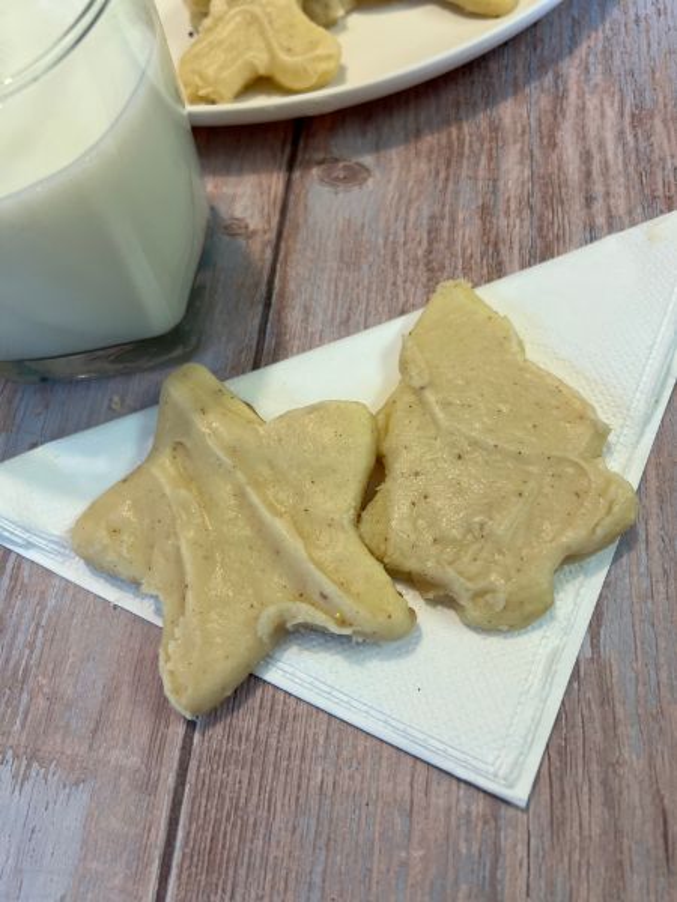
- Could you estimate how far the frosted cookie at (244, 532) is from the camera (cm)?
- 31.2 centimeters
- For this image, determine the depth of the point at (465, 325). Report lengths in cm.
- 33.2 centimeters
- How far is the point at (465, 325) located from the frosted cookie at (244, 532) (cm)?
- 7.6 centimeters
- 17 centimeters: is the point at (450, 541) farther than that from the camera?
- yes
